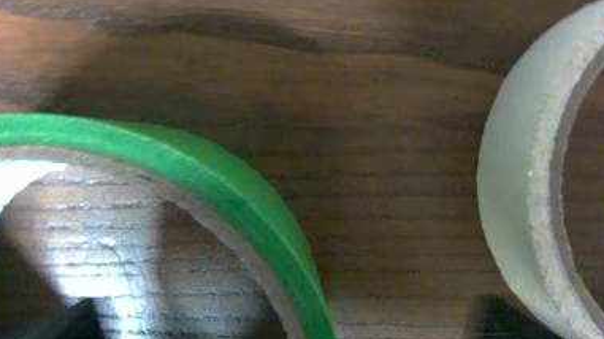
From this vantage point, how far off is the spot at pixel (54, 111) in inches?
~4.6 inches.
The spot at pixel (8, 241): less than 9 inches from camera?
Yes.
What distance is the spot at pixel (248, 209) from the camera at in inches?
~2.8 inches.
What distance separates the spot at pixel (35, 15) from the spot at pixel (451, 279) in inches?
~4.5 inches.
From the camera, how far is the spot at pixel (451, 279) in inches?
~4.8 inches.
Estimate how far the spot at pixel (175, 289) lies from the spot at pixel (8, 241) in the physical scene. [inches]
~1.6 inches.
